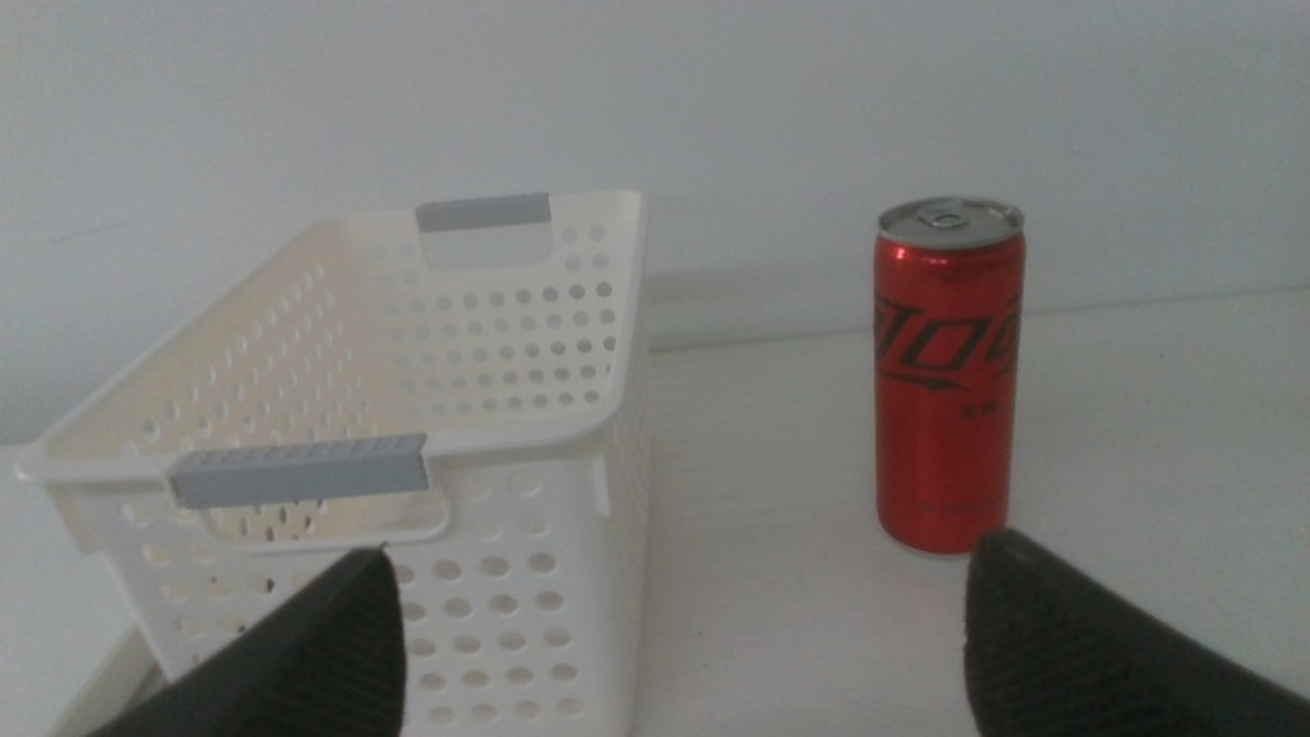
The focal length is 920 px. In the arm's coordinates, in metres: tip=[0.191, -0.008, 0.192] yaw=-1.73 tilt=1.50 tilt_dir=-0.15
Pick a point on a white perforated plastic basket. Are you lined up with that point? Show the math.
White perforated plastic basket: pixel (522, 389)
Spot straight below the gripper: below the picture
Error right in the picture ~ -0.092 m
Error up in the picture ~ 0.384 m
Picture right, in the arm's axes = (cos(yaw), sin(yaw)) = (cos(-1.73), sin(-1.73)) = (-0.159, -0.987)
Picture up, in the arm's axes = (-sin(yaw), cos(yaw)) = (0.987, -0.159)
Move = error right * picture right + error up * picture up = -0.092 * (-0.159, -0.987) + 0.384 * (0.987, -0.159) = (0.394, 0.030) m
Goal = tip + move = (0.191, -0.008) + (0.394, 0.030) = (0.585, 0.022) m
Length of the move = sqrt(0.394**2 + 0.030**2) = 0.395 m
Lined up (within 0.02 m)? 0.395 >= 0.02, so no
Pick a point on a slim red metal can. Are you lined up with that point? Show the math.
Slim red metal can: pixel (946, 379)
Spot straight below the gripper: below the picture
Error right in the picture ~ 0.100 m
Error up in the picture ~ 0.220 m
Picture right, in the arm's axes = (cos(yaw), sin(yaw)) = (cos(-1.73), sin(-1.73)) = (-0.159, -0.987)
Picture up, in the arm's axes = (-sin(yaw), cos(yaw)) = (0.987, -0.159)
Move = error right * picture right + error up * picture up = 0.100 * (-0.159, -0.987) + 0.220 * (0.987, -0.159) = (0.201, -0.134) m
Goal = tip + move = (0.191, -0.008) + (0.201, -0.134) = (0.392, -0.142) m
Length of the move = sqrt(0.201**2 + (-0.134)**2) = 0.242 m
Lined up (within 0.02 m)? 0.242 >= 0.02, so no
